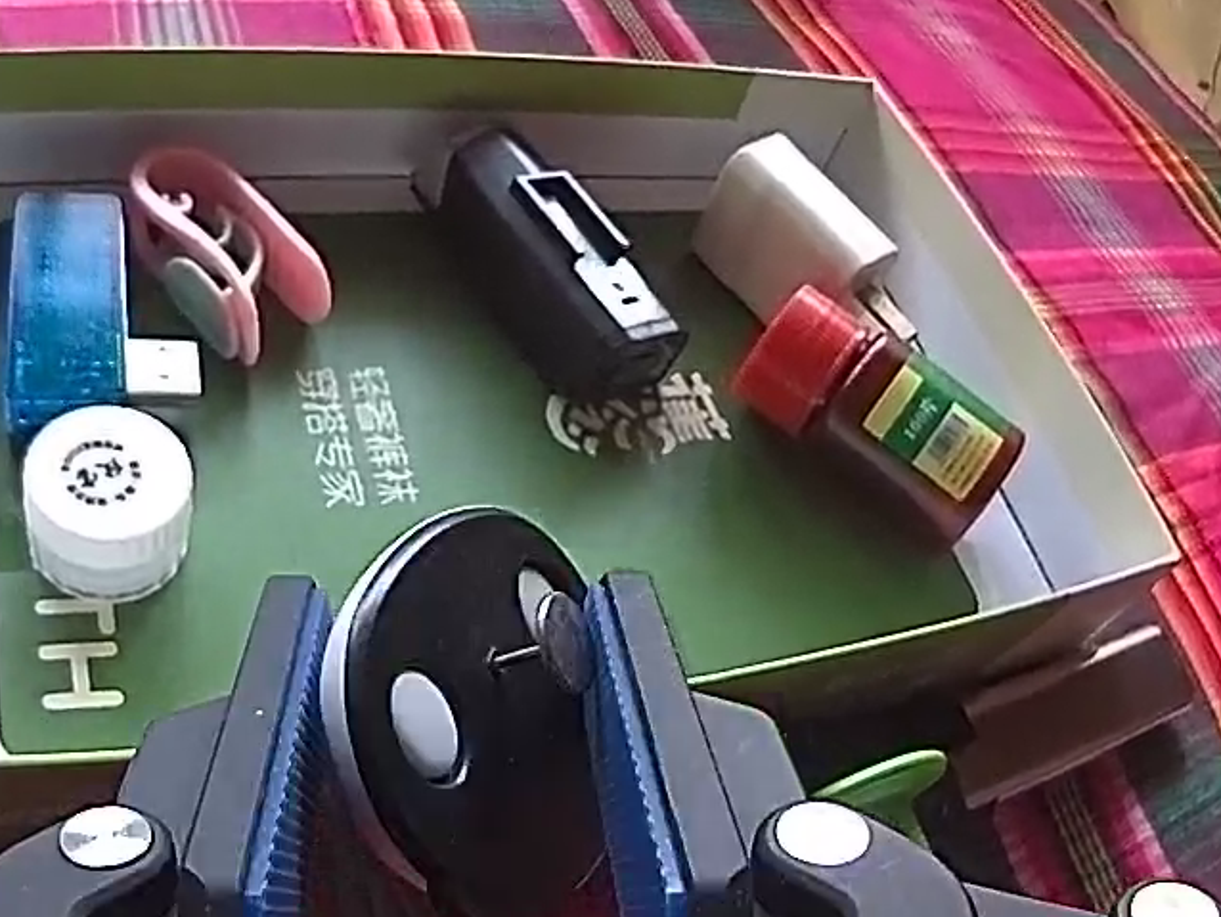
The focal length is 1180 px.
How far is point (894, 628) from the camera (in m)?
0.214
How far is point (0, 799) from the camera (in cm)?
13.4
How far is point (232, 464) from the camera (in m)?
0.208
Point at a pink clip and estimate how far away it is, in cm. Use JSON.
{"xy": [211, 236], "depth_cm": 23.5}
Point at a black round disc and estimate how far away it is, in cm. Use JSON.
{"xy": [498, 841], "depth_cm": 10.5}
